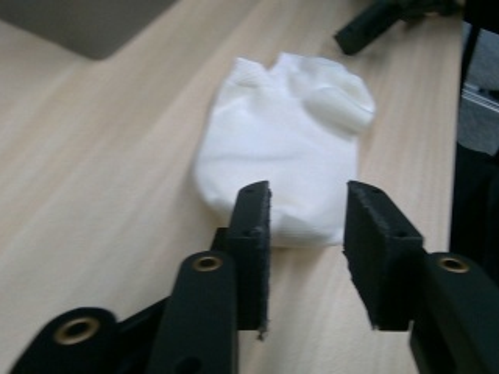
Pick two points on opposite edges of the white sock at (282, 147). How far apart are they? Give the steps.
Actual span ~ 8.3 cm
Opposite edges: (208, 129), (356, 166)
Apparent span = sqrt((356 - 208)**2 + (166 - 129)**2) = 153 px
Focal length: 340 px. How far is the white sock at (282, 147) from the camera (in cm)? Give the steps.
Depth = focal length * actual span / apparent span = 340 * 8.3 / 153 = 18.4 cm
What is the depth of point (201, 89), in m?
0.20
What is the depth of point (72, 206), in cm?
15.1
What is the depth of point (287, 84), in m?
0.20
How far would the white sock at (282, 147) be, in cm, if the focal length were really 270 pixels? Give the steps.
Depth = focal length * actual span / apparent span = 270 * 8.3 / 153 = 14.6 cm
